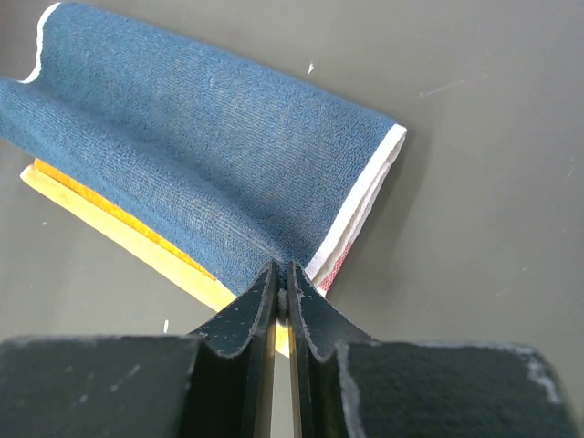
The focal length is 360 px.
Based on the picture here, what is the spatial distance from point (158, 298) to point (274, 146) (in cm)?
12.9

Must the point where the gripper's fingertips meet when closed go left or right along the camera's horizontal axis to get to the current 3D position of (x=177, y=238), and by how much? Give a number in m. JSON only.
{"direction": "left", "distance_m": 0.054}

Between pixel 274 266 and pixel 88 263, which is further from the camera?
pixel 88 263

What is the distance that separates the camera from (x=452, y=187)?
177 millimetres

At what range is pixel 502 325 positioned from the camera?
0.541 feet

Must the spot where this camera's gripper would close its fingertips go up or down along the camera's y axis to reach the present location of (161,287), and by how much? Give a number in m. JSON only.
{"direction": "down", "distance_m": 0.023}

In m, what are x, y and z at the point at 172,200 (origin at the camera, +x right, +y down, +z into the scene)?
(-0.058, -0.011, 0.175)

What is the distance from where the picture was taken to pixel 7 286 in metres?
0.29

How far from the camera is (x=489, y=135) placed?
0.17 metres

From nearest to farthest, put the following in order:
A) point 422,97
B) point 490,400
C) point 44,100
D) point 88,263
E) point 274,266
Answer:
point 490,400, point 274,266, point 422,97, point 44,100, point 88,263

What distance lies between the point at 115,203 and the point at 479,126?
19.9cm

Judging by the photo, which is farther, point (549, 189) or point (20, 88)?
point (20, 88)

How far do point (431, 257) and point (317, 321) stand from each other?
0.368 ft

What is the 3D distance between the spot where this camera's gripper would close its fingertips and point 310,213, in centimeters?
4.1

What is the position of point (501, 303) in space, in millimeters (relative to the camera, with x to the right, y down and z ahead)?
(98, 38, 166)

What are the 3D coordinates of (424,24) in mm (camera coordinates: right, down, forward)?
(71, -105, 188)

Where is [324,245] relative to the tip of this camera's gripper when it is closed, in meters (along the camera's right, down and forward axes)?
(0.019, -0.009, 0.024)

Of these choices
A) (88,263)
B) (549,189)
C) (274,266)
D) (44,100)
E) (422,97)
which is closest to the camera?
(274,266)

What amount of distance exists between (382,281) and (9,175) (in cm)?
32.0

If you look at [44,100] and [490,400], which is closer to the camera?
[490,400]

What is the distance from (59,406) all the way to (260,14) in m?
0.24

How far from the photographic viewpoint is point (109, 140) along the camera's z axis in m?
0.20

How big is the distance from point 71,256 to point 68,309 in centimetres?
4.0

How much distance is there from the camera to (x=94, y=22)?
0.778ft

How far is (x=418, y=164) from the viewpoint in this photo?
0.604 feet

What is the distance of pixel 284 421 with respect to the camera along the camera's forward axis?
199 mm

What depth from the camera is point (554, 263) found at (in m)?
0.16
